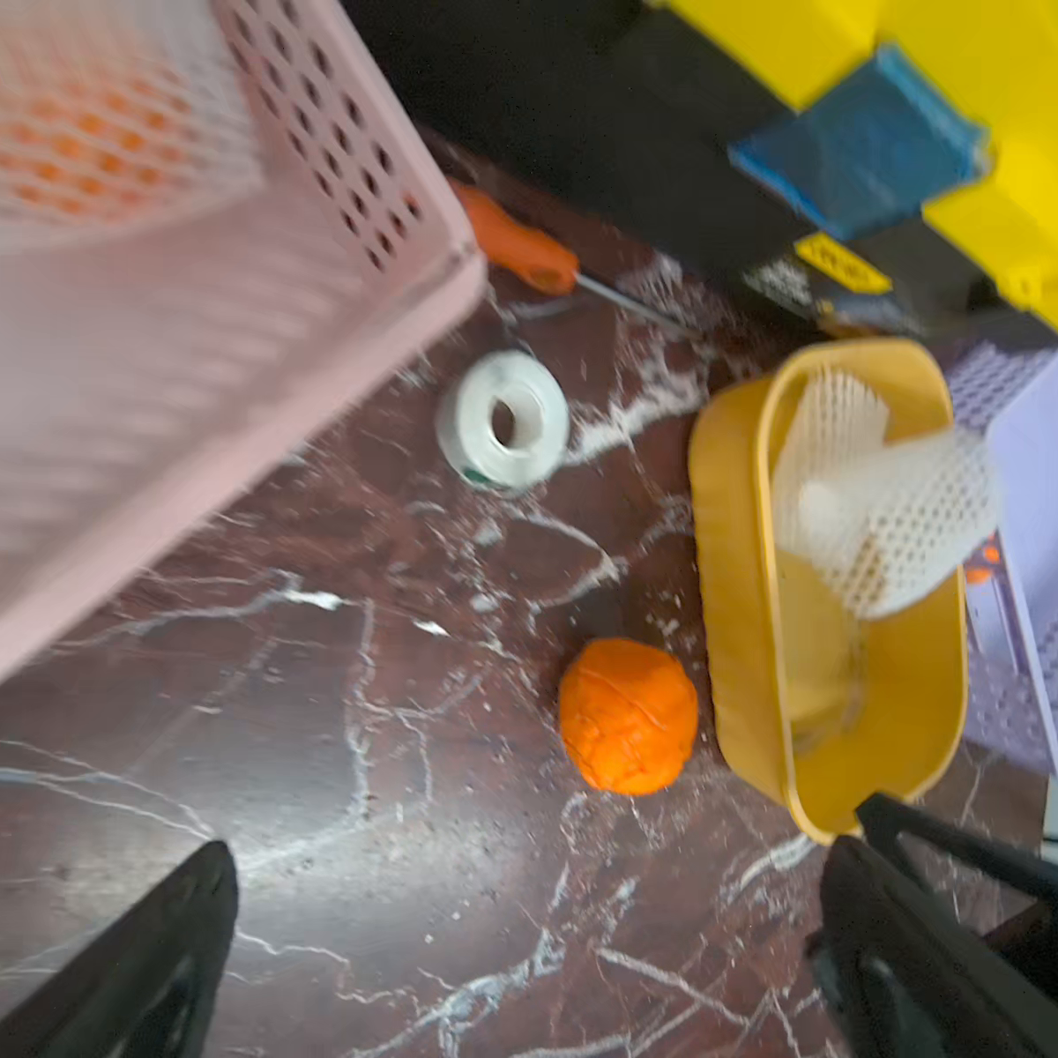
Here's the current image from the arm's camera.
For someone facing the lens head-on, which arm, left or right, would have to reach across their body to touch the yellow bin at (x=773, y=648)?

right

If this photo were mirrored left to right, would the part of the yellow bin at (x=773, y=648) end up on the left half?

yes

